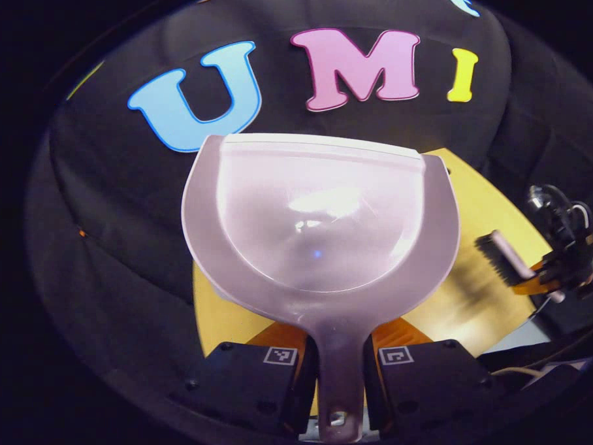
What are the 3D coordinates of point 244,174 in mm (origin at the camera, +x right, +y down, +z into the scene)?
(-42, -43, 158)

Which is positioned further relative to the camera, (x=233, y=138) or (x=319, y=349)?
(x=233, y=138)

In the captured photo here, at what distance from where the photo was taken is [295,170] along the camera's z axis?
15.8 cm

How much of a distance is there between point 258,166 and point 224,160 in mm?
30

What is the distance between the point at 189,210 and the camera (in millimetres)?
122

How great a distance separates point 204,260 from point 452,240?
161 millimetres

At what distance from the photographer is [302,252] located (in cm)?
14.7

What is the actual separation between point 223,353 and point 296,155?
0.15 meters

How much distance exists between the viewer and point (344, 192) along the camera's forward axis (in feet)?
0.51

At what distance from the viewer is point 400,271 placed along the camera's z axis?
5.18 inches

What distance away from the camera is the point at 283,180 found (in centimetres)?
15.8

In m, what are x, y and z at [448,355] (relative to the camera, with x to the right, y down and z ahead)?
(0.056, 0.061, 0.049)

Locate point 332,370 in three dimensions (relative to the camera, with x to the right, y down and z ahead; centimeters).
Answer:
(1.3, 8.2, 7.8)

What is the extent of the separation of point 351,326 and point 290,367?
0.05 m

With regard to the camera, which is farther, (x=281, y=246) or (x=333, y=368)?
(x=281, y=246)

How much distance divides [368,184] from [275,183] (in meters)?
0.07

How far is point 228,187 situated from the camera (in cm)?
15.6

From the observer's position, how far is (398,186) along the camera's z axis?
15.4 cm

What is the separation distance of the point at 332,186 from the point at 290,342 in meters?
0.12

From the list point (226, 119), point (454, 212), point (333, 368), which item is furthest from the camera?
point (226, 119)

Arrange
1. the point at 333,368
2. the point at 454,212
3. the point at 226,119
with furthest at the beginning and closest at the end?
the point at 226,119
the point at 454,212
the point at 333,368

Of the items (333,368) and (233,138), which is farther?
(233,138)

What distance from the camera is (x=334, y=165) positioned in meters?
0.16
